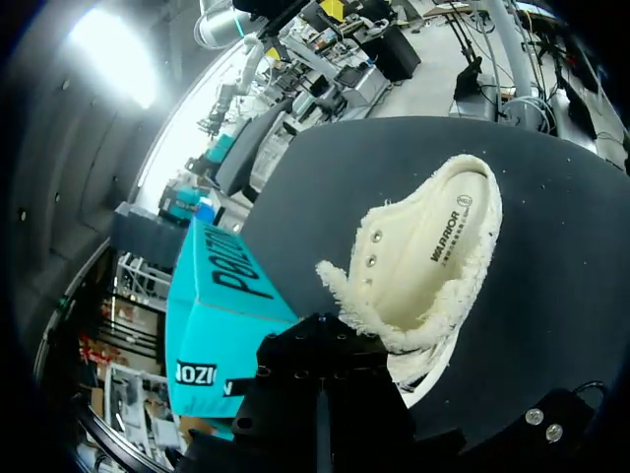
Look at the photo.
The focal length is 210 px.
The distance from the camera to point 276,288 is 370 mm.
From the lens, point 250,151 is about 1101 mm away.
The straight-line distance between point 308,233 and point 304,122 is 2848 mm.
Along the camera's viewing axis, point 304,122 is 2636 mm out.
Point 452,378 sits 132 mm from the camera.
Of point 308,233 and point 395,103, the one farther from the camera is point 395,103.
